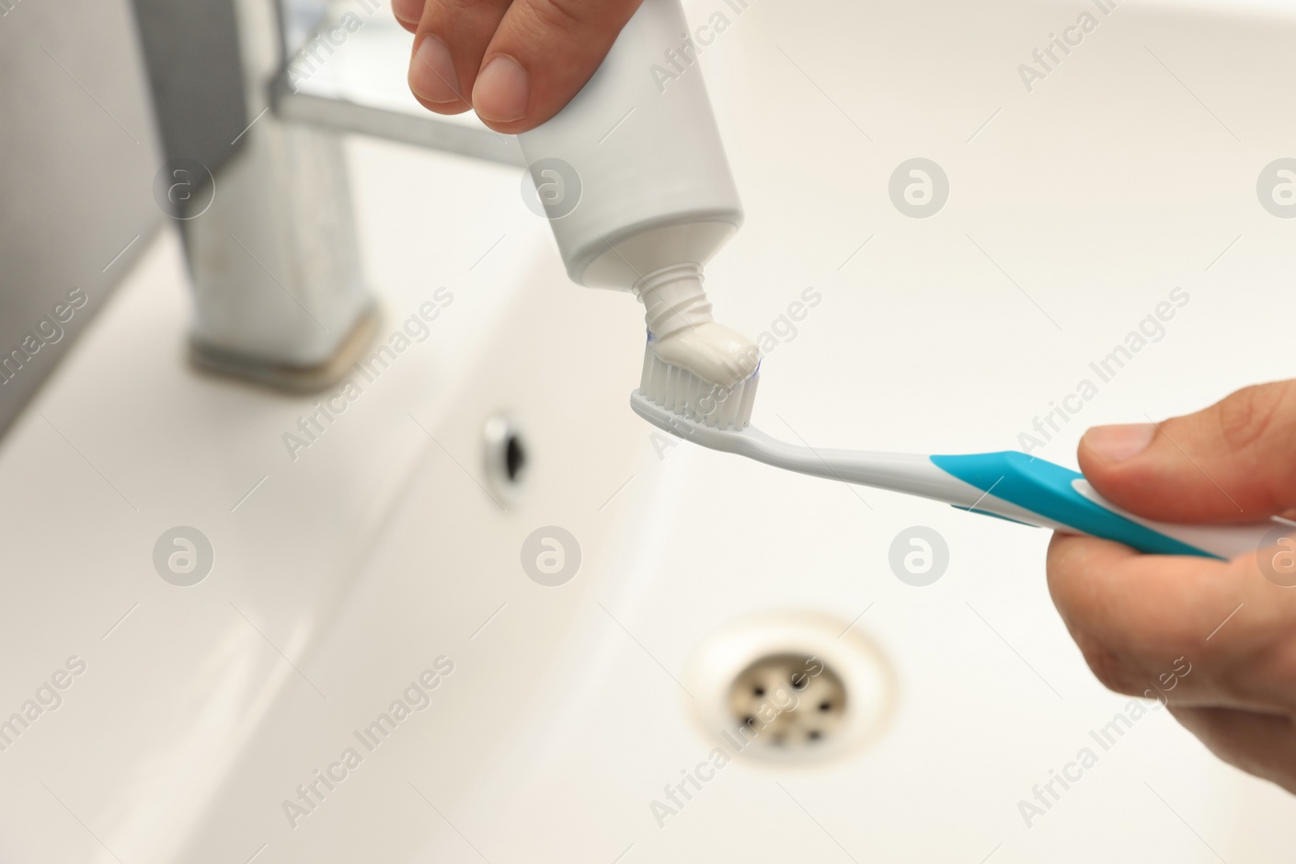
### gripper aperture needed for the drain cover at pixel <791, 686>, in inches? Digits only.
2.4

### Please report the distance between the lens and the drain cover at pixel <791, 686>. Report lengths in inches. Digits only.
22.6

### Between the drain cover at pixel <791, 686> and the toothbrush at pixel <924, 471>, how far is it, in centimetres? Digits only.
17.7

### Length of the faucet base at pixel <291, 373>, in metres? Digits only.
0.047

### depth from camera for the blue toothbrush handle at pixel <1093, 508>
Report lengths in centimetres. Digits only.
40.7

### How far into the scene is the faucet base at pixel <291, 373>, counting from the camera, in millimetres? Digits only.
529

